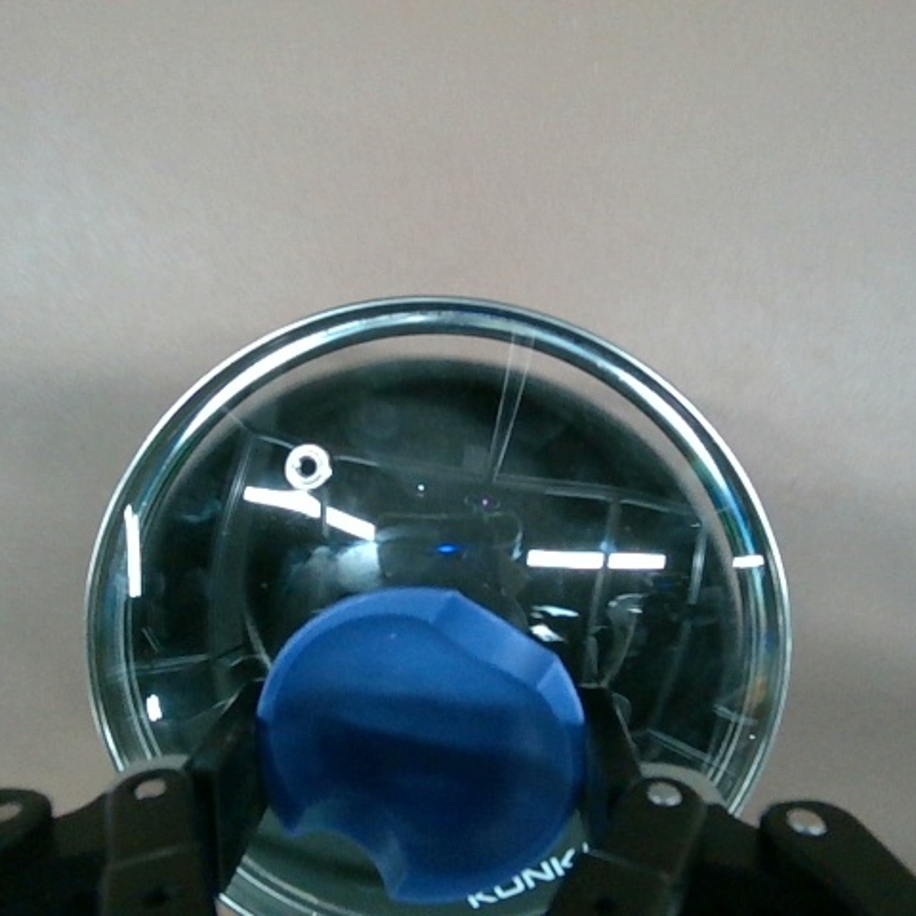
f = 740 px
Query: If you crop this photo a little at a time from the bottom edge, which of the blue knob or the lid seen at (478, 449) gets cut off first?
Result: The blue knob
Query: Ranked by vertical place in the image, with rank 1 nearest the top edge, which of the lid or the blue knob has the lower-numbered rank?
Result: The lid
